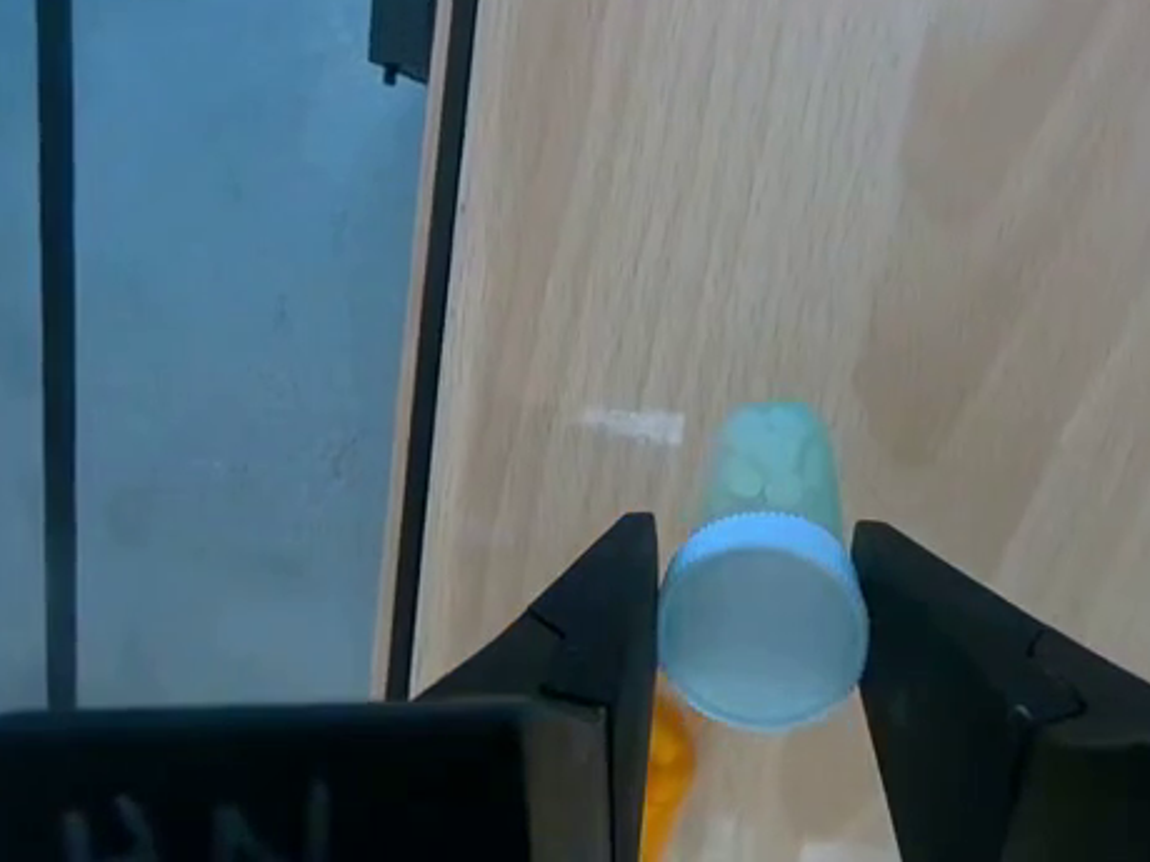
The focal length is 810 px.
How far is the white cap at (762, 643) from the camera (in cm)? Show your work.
Actual size ≈ 2.5 cm
Opposite edges: (762, 513), (762, 730)
Apparent size = 730 - 513 = 217 px
Distance = focal length · actual size / apparent size = 810 · 2.5 / 217 = 9.3 cm
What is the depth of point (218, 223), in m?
1.263
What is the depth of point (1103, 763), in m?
0.047
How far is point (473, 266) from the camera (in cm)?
18.3
